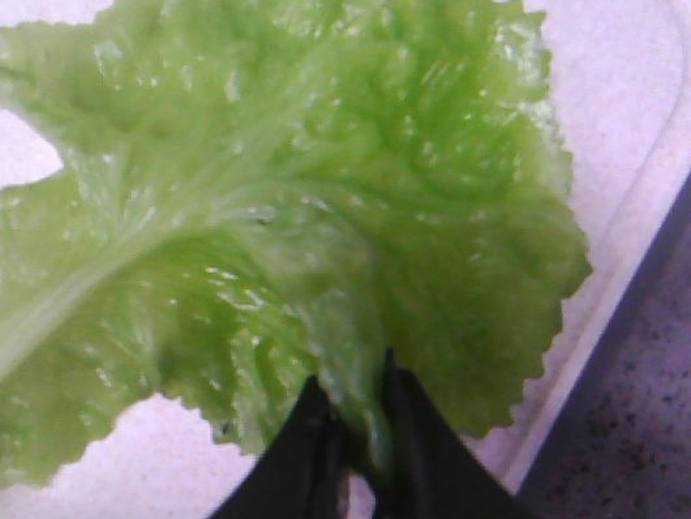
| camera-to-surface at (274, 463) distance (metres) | 0.084 |
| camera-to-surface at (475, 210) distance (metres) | 0.130 |
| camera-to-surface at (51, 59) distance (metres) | 0.125 |
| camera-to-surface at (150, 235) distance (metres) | 0.121 |
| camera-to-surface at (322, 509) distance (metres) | 0.094 |
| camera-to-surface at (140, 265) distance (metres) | 0.121 |
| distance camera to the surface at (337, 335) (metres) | 0.109 |
